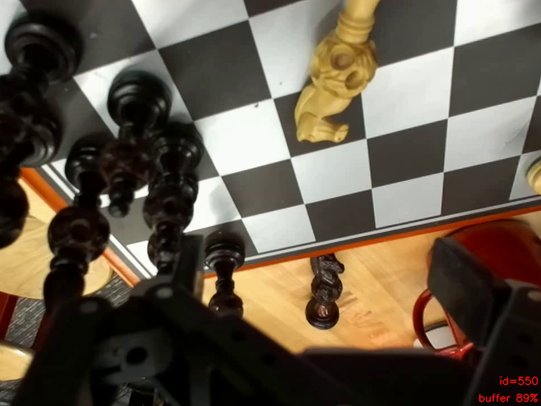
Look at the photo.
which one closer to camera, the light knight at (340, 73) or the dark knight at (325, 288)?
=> the light knight
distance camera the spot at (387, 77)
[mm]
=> 187 mm
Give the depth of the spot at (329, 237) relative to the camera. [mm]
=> 274 mm
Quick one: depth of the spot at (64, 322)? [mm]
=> 95 mm
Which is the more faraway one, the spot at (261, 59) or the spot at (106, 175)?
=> the spot at (261, 59)
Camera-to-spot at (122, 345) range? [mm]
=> 106 mm
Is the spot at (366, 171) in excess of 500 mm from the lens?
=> nope
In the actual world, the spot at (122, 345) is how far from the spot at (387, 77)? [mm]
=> 153 mm
